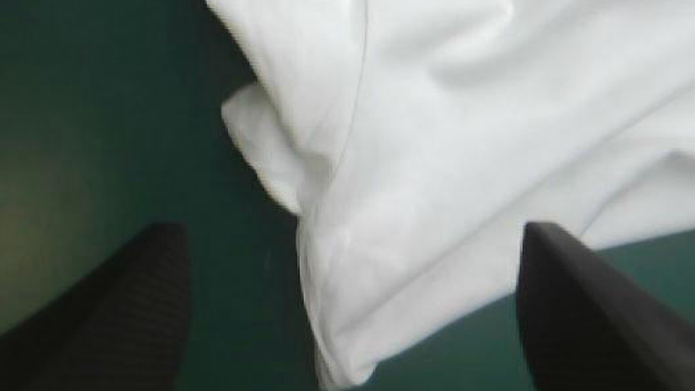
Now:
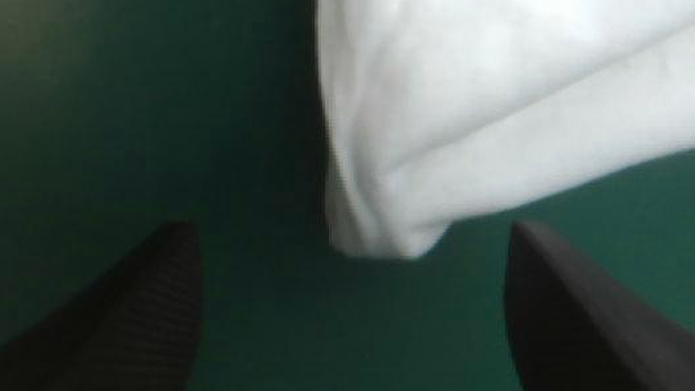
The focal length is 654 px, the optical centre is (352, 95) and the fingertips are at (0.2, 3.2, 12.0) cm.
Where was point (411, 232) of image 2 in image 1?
[356, 371]
